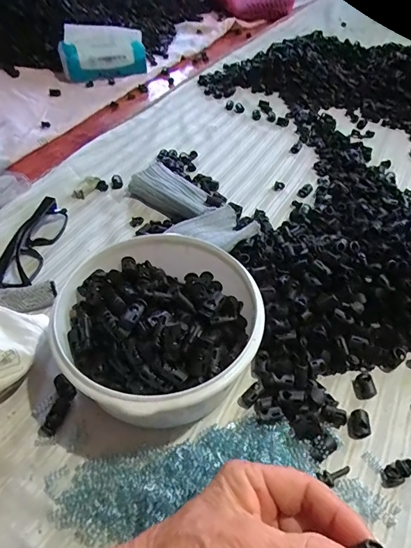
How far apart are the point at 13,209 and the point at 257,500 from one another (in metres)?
0.45

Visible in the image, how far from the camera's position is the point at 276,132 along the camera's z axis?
65.2 cm

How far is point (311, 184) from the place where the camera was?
0.54 m

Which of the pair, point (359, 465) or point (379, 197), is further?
point (379, 197)

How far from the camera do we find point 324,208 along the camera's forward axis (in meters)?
0.48

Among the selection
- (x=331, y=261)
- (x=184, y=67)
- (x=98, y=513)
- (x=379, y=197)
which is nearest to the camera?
(x=98, y=513)

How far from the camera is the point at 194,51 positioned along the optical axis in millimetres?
924

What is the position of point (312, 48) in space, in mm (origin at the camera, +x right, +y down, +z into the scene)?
(217, -458, 790)

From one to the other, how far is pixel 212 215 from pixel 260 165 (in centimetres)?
18.1

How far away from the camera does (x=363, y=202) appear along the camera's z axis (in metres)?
0.47

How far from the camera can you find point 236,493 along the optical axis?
0.688ft

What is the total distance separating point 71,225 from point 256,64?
563 mm

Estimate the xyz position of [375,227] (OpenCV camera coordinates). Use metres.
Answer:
(0.183, -0.050, 0.417)

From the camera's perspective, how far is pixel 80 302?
1.055ft

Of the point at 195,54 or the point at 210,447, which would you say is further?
the point at 195,54

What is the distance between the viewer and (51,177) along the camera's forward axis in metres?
0.54

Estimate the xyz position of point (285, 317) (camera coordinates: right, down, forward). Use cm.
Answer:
(7.3, 4.0, 35.5)

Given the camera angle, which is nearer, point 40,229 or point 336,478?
point 336,478

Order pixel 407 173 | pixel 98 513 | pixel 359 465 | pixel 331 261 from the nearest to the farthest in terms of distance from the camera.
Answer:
pixel 98 513 < pixel 359 465 < pixel 331 261 < pixel 407 173

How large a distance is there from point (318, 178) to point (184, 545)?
0.49 metres

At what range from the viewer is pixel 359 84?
28.40 inches

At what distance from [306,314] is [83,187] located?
352mm

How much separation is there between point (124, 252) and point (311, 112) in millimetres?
500
